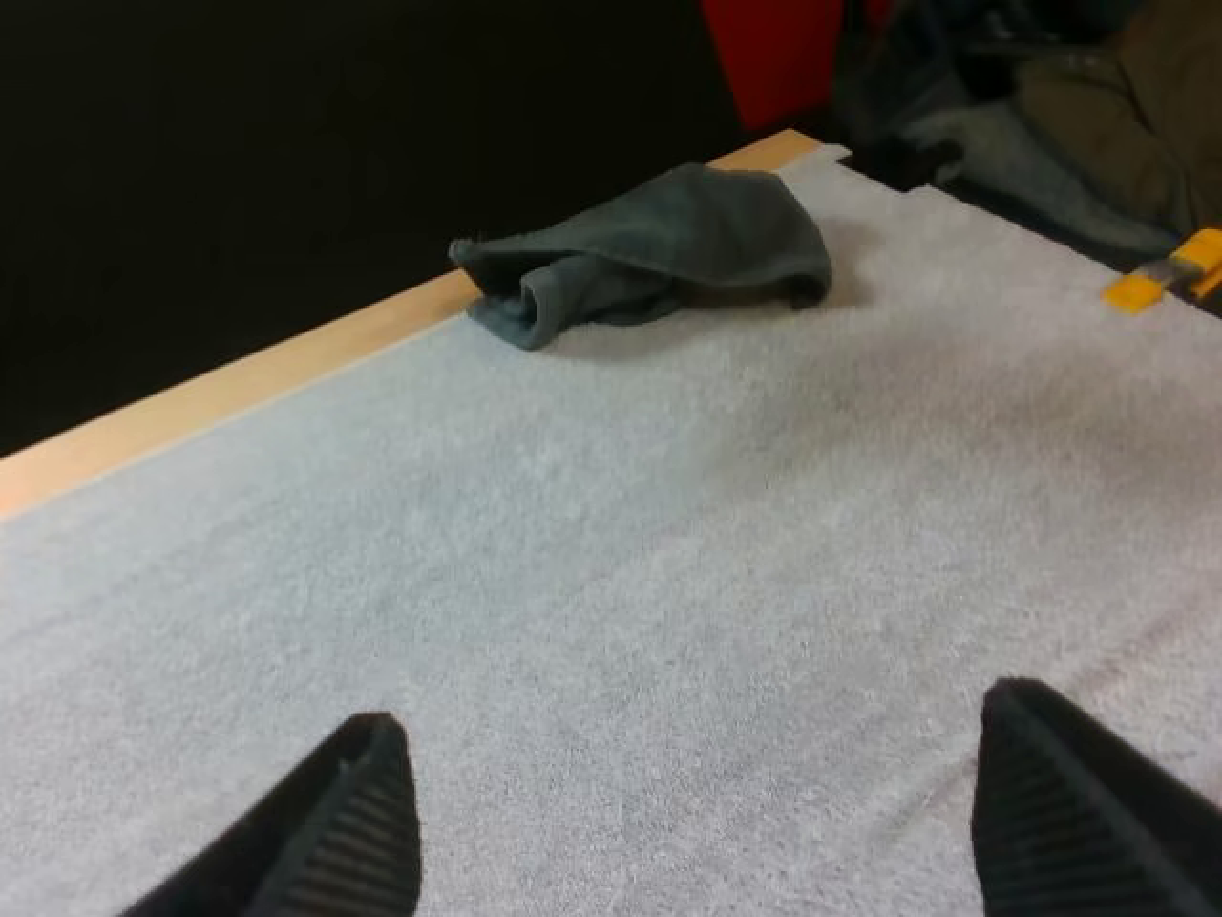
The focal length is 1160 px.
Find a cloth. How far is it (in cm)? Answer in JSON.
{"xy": [707, 228], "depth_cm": 73.0}
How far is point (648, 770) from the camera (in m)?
0.49
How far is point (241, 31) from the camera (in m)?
0.74
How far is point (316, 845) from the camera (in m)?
0.08
